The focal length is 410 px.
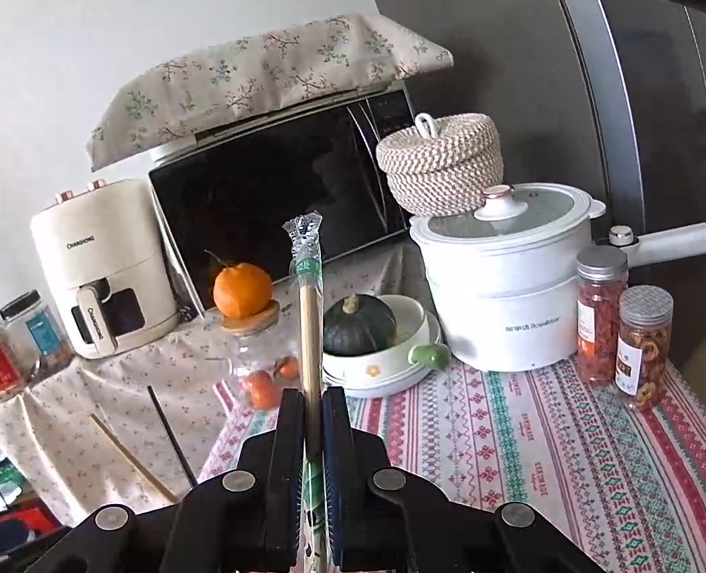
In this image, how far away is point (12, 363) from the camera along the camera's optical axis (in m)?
0.56

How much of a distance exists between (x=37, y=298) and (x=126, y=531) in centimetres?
76.2

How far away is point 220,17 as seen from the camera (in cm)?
76.6

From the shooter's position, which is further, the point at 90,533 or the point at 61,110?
the point at 61,110

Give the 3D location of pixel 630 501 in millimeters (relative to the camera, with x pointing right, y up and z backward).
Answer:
(241, -177, -257)

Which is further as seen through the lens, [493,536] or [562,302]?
[562,302]

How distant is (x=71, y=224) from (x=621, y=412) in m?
0.79

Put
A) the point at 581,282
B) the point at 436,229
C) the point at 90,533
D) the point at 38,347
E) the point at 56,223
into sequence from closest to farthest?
the point at 90,533 → the point at 581,282 → the point at 436,229 → the point at 56,223 → the point at 38,347

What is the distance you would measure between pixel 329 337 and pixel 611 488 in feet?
1.19

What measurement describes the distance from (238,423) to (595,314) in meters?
0.46

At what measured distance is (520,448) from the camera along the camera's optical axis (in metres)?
0.36

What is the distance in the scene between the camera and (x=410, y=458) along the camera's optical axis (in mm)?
397

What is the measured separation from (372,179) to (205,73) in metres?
0.32

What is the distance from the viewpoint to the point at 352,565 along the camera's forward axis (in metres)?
0.07

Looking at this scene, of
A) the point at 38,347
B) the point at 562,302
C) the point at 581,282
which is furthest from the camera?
the point at 38,347

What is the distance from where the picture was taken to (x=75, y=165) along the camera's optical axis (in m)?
0.73

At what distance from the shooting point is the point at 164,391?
658 millimetres

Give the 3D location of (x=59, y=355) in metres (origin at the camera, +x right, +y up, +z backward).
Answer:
(-0.536, -0.127, -0.612)

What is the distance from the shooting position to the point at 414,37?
57.7 centimetres

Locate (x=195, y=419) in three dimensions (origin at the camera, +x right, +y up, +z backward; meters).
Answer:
(-0.287, -0.245, -0.693)

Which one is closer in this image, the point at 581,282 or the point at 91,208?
the point at 581,282

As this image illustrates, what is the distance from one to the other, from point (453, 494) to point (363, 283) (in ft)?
1.49

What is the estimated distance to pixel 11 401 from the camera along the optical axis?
0.55 meters
